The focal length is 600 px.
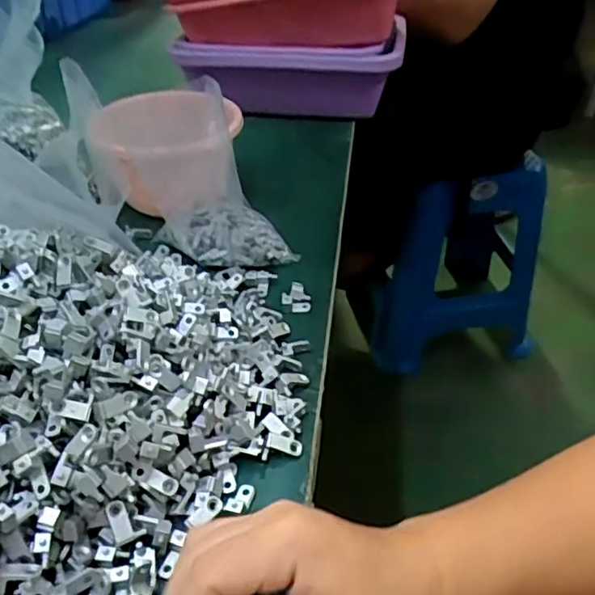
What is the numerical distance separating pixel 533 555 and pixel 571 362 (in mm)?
1179

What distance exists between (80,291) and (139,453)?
0.122 metres

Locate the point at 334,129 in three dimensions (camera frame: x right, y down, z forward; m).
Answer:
(0.045, -0.207, 0.740)

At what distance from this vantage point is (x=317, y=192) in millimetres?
668

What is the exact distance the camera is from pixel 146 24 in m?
1.110

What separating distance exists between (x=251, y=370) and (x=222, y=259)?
0.144 meters

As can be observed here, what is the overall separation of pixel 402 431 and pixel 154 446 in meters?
0.979

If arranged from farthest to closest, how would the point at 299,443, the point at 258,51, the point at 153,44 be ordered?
the point at 153,44, the point at 258,51, the point at 299,443

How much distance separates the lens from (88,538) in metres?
0.329

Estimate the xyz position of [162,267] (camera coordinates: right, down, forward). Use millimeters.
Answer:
(-110, -24, 492)

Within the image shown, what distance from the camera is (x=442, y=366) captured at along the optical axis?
4.388 ft

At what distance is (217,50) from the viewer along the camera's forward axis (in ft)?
2.223

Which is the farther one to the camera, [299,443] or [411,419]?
[411,419]

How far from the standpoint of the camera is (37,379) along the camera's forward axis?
13.39 inches

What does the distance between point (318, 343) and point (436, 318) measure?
33.81 inches

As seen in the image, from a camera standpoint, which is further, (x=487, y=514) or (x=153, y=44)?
(x=153, y=44)

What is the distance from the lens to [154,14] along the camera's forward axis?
1.075 metres

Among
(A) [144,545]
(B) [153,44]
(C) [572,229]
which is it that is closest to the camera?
(A) [144,545]

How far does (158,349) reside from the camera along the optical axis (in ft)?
1.241

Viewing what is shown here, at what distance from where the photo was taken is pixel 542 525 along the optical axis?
11.10 inches

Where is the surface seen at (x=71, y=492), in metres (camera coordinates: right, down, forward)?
(-0.119, 0.103, 0.317)

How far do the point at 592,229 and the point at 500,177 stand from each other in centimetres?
75.0

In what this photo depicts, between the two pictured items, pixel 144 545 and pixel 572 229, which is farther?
pixel 572 229
